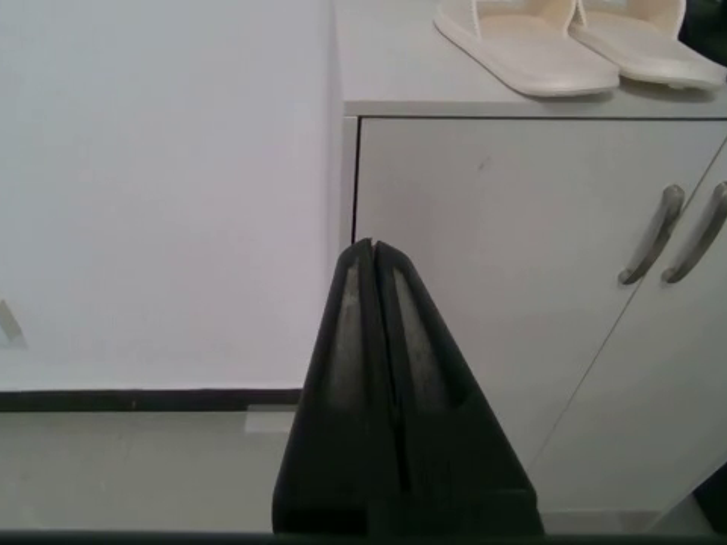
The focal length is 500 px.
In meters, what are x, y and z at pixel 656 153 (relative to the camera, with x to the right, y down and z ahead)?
(0.164, -0.067, 0.286)

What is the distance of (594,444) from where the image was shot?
503 millimetres

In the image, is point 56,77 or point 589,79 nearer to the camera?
point 589,79

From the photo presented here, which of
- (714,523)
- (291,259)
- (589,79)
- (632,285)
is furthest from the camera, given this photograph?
(714,523)

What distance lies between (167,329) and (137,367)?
0.327 ft

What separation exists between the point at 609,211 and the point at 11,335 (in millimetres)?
704

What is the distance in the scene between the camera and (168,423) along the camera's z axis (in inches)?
29.44

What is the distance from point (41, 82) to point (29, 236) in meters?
0.19

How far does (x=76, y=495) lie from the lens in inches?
26.17

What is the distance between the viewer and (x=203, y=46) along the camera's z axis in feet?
1.45

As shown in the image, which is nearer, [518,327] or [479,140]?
[479,140]

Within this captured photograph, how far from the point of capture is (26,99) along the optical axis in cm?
45.0

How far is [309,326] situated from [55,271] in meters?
0.33

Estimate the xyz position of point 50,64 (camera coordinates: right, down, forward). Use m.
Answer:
(-0.289, -0.192, 0.434)

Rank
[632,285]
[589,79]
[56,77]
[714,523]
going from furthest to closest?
[714,523]
[56,77]
[632,285]
[589,79]

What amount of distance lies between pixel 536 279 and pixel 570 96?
5.04 inches

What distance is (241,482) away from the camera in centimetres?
70.3

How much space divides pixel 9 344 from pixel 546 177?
0.71 metres

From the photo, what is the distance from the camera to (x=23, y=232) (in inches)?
21.13

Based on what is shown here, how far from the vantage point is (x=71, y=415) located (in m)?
0.74

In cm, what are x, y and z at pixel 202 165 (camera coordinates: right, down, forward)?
(-17.2, -11.3, 51.1)

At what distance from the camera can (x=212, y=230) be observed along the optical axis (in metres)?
0.56

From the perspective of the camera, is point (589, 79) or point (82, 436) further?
point (82, 436)
